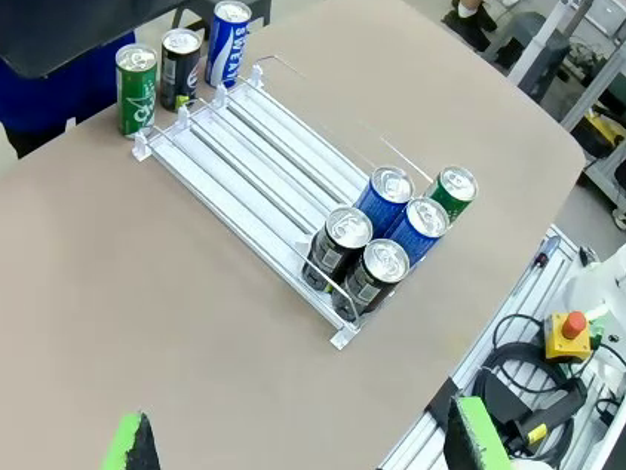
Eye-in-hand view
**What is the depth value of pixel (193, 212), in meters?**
0.675 m from the camera.

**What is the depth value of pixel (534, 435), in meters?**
0.757 m from the camera.

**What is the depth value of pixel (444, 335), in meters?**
0.687 m from the camera.

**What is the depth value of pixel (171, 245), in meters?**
0.642 m from the camera.

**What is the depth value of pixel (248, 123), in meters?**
0.772 m from the camera.

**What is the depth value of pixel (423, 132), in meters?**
0.876 m from the camera.

